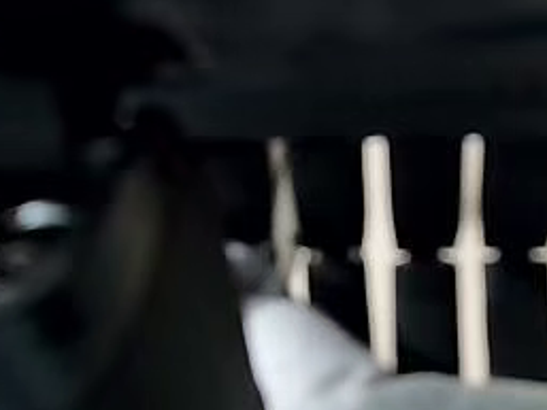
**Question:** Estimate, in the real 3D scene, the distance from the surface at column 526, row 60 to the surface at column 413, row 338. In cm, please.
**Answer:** 6.8 cm

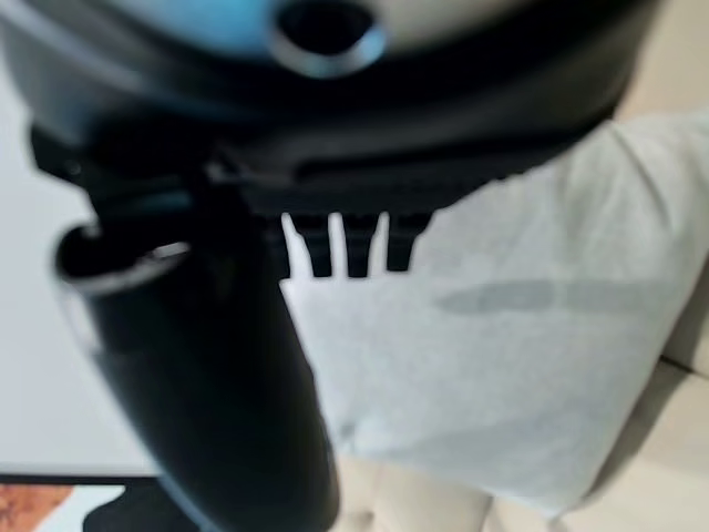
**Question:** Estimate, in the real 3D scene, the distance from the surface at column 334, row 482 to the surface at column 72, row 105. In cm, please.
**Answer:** 8.7 cm

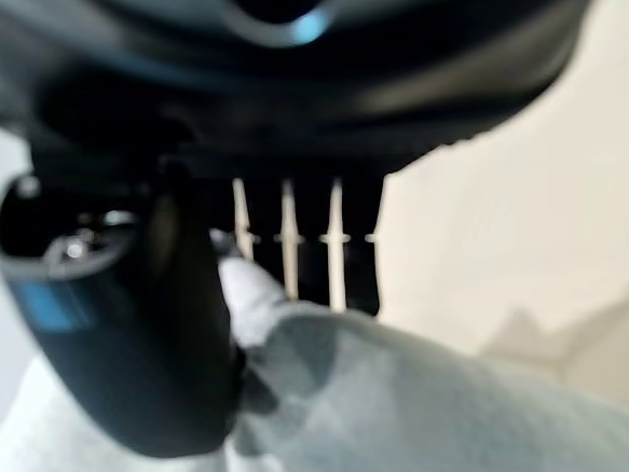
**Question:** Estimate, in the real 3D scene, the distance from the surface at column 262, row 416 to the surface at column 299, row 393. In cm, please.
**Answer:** 1.0 cm

